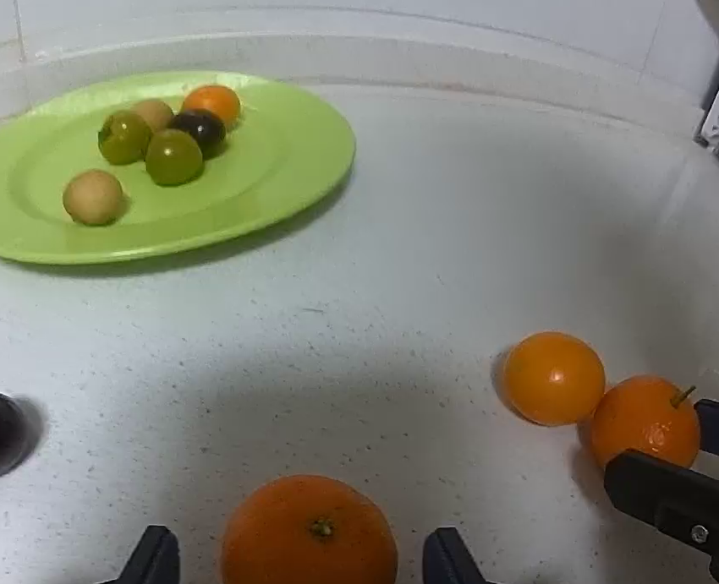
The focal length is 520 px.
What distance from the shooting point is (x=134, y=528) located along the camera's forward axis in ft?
0.40

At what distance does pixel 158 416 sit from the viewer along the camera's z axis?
15.1cm

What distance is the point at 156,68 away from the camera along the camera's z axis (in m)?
0.34

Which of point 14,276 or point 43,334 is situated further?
point 14,276

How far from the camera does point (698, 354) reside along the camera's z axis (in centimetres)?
22.4

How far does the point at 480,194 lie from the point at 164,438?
21.8 centimetres

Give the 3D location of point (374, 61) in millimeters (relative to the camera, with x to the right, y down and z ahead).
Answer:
(16, -190, 396)

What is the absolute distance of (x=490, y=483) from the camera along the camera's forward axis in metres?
0.15

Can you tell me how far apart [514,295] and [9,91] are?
363 millimetres

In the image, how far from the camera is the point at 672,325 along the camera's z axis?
0.24m

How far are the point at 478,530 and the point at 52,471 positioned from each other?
0.429 feet

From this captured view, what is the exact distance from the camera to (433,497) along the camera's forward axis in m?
0.14

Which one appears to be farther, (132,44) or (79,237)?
(132,44)

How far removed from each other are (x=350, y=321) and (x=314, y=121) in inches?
5.83

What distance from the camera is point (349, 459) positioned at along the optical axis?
15.1 centimetres

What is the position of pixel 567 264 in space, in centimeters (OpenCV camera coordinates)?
(10.6, -1.8, 25.3)
